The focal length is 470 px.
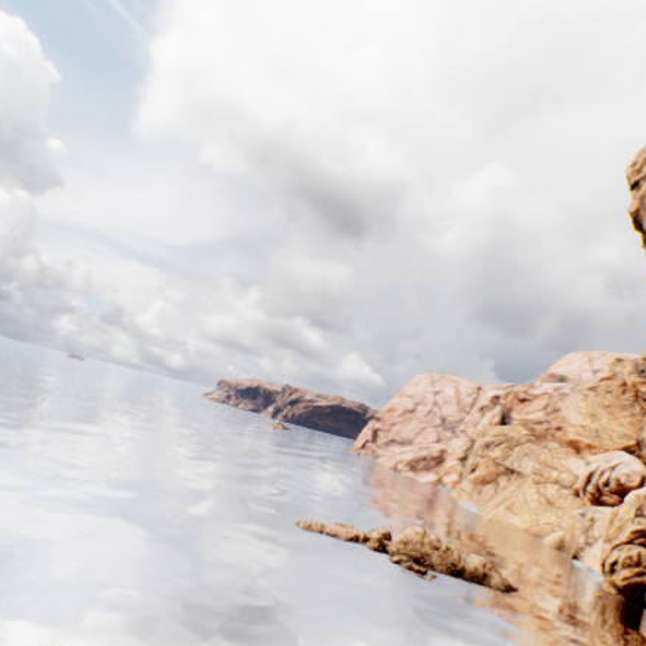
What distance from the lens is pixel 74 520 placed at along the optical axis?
26.1m

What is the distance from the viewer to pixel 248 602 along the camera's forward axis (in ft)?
71.0

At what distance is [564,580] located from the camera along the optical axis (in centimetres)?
4319

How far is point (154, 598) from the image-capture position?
19560 mm

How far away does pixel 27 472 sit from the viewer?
33131 mm

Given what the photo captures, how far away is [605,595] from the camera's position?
137ft

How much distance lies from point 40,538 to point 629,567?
47093 millimetres

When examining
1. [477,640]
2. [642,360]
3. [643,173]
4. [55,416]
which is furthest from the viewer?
[642,360]

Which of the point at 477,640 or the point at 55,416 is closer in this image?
the point at 477,640

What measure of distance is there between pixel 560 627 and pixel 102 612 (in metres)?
28.8

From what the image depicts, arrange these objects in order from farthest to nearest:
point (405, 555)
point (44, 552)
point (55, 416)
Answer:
point (55, 416) > point (405, 555) > point (44, 552)

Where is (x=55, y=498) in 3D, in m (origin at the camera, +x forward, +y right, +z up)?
(29.04, -18.12, -11.88)

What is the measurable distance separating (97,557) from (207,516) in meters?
12.5

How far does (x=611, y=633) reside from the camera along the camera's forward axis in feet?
104

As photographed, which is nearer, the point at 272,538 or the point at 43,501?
the point at 43,501

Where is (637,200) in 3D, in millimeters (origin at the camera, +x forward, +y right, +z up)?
(28384, 17071, 6436)

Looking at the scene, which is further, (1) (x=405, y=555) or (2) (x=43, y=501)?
(1) (x=405, y=555)

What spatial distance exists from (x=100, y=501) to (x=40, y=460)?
35.1 feet

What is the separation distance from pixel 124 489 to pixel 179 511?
18.0 feet

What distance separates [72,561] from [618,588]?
4532cm

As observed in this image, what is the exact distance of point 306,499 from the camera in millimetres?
49205

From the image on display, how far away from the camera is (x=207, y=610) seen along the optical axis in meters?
19.8

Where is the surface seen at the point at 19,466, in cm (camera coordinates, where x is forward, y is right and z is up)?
(3411, -2404, -1138)
